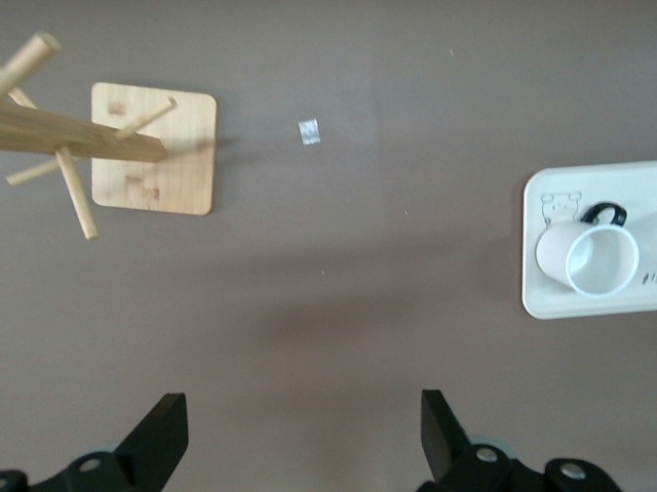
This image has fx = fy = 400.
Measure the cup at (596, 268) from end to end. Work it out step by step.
Actual size: about 10.4 cm
Endpoints: (574, 222), (609, 295)
Apparent size = sqrt((609 - 574)^2 + (295 - 222)^2) = 81 px
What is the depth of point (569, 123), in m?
0.548
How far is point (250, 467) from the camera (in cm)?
62.7
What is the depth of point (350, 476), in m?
0.636
